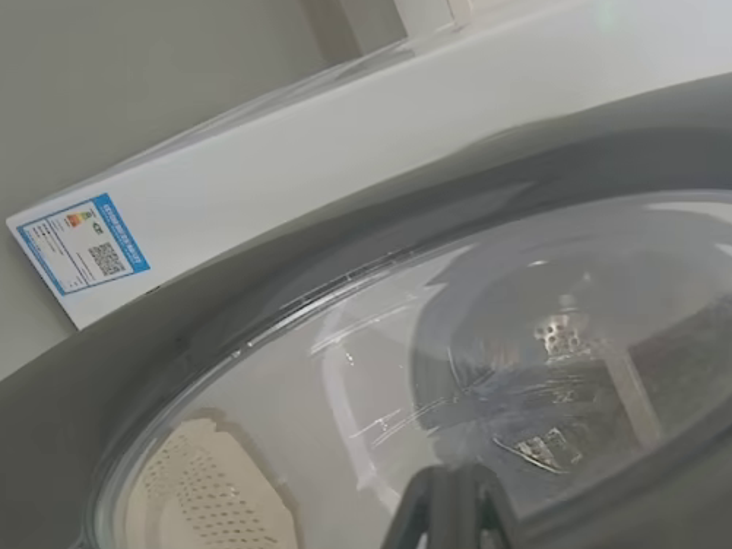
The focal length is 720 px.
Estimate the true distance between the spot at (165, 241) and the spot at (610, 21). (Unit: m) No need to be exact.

approximately 0.36 m

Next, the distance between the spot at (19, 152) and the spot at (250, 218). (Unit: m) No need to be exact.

approximately 0.28 m

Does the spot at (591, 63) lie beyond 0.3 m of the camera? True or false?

true

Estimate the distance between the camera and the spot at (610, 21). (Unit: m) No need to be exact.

approximately 0.44 m

